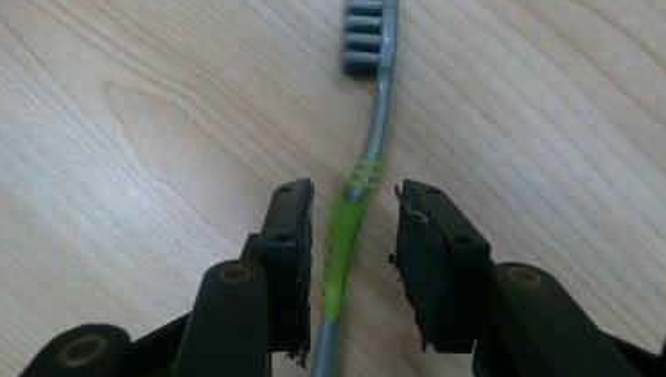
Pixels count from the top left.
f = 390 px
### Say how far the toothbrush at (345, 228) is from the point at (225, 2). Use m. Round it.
0.08 m.

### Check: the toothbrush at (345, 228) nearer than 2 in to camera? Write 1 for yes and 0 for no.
0

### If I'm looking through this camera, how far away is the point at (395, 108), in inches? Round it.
5 in.

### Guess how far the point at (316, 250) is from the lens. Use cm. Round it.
13 cm.

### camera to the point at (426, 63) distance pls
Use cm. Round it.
13 cm.

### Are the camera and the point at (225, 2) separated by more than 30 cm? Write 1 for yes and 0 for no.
0

